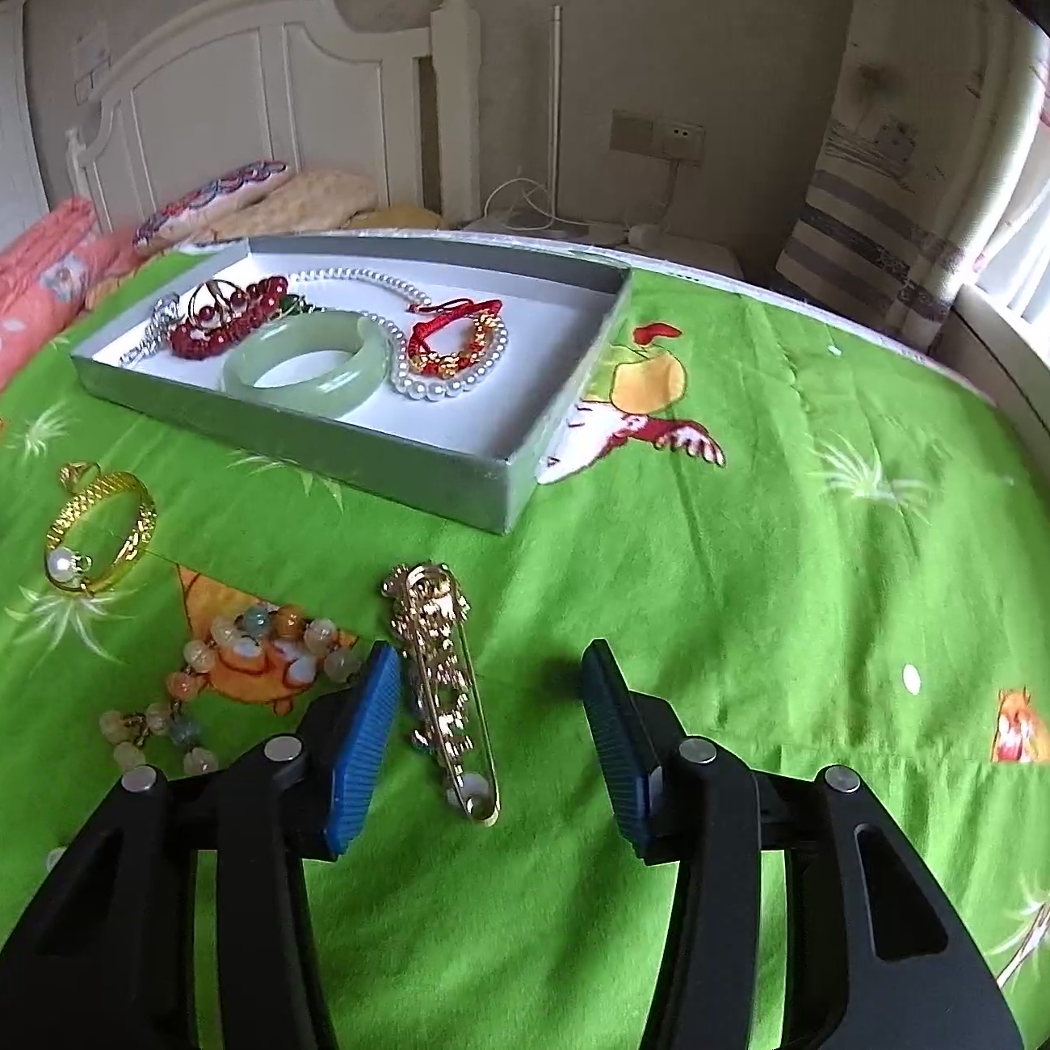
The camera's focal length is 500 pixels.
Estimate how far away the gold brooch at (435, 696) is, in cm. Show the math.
Actual size ≈ 1.8 cm
Opposite edges: (410, 702), (478, 688)
Size in the image = √((478 − 410)² + (702 − 688)²) = 69 px
Depth = focal length × actual size ÷ size in the image = 500 × 1.8 ÷ 69 = 13.0 cm
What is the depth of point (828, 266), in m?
0.483
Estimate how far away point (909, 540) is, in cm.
15.2
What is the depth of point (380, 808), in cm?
10.6
